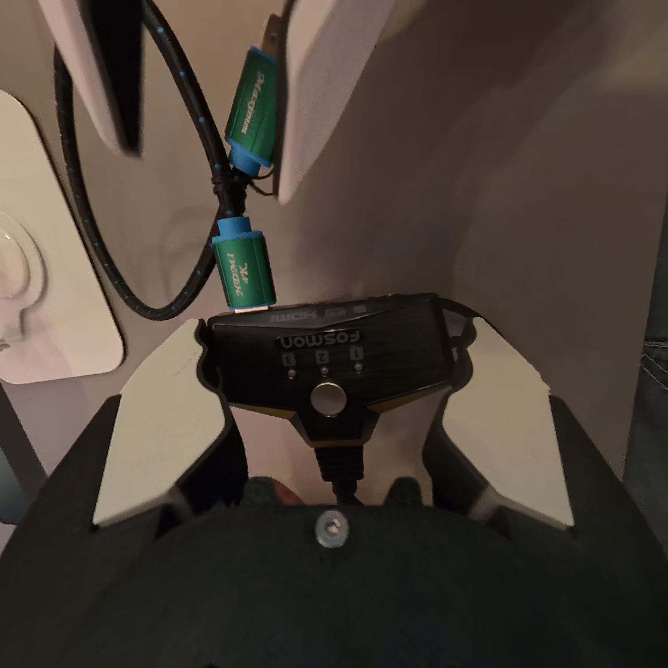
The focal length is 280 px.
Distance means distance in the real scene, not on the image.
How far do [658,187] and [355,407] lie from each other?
8.80 inches

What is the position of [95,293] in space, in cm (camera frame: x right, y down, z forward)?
(-20.7, -3.6, 24.4)

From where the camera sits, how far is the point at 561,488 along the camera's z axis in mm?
58

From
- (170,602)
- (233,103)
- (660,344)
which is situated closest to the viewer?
(170,602)

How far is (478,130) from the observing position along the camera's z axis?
0.172 m

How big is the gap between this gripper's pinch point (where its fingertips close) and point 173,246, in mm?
164

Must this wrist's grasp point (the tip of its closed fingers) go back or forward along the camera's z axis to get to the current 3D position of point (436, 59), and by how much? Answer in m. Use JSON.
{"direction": "forward", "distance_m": 0.022}

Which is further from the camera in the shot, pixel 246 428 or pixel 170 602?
pixel 246 428

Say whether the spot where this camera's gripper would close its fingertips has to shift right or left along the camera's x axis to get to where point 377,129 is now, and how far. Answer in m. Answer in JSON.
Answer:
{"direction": "right", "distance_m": 0.028}

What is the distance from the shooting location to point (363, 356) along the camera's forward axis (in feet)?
0.357

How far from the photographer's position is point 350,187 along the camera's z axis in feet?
0.630

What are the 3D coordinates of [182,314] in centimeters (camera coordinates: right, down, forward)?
(-13.0, -1.7, 24.0)

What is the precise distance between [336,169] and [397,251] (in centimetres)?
6.9

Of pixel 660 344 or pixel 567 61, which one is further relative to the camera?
pixel 660 344

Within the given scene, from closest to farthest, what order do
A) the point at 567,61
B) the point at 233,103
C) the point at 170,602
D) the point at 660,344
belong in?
the point at 170,602 → the point at 233,103 → the point at 567,61 → the point at 660,344

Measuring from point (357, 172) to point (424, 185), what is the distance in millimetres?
45

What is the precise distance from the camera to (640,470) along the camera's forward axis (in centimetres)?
22.7

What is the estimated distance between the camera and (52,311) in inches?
10.08

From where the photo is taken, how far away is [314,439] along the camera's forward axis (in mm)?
116

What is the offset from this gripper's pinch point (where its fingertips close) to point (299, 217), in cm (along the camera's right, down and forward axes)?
(-2.6, -7.4, 6.0)

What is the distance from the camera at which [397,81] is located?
0.171 metres

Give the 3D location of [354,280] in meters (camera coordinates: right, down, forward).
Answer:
(0.015, -0.040, 0.210)

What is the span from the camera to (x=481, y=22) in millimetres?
157

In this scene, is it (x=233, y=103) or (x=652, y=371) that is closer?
(x=233, y=103)

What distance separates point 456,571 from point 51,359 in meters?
0.373

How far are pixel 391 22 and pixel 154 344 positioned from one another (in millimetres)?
289
